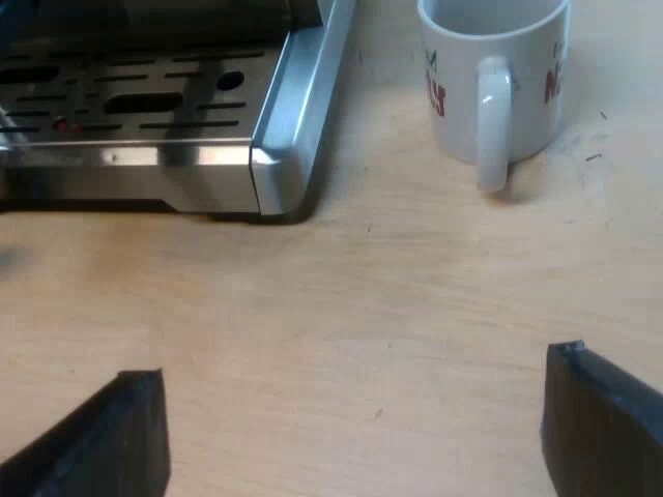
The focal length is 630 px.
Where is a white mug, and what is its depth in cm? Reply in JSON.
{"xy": [518, 72], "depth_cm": 33.7}
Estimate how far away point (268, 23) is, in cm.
43.2
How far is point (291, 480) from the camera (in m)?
0.305
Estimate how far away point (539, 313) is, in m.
0.331
